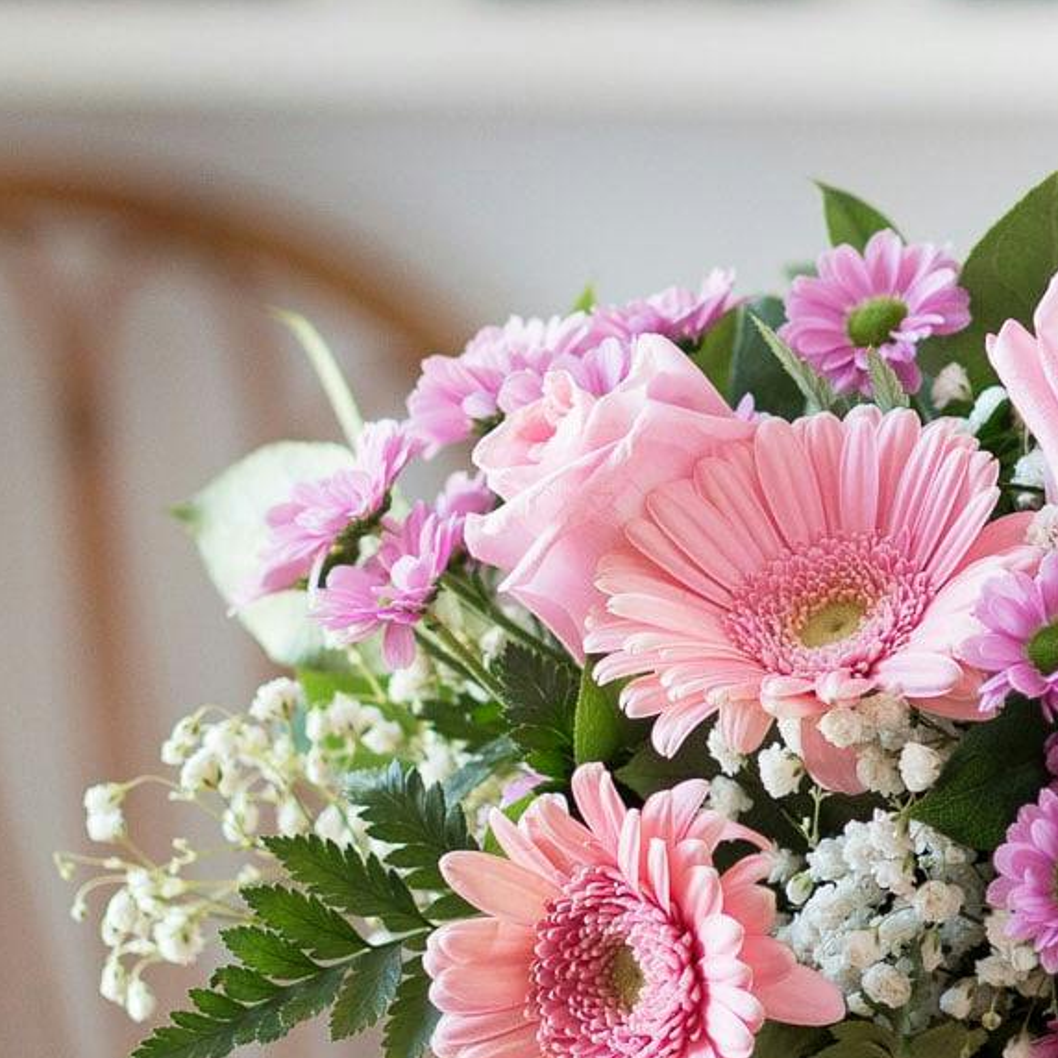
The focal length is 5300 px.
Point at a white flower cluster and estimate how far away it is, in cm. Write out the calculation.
Pixel: (245, 812)
Opposite edges: (100, 925), (378, 698)
Apparent size = sqrt((378 - 100)^2 + (925 - 698)^2) = 359 px
Real size ≈ 7.0 cm
Depth = focal length * real size / apparent size = 5300 * 7.0 / 359 = 103.3 cm
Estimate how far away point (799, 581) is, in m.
0.94
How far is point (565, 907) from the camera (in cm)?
92.9
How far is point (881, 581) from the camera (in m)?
0.94
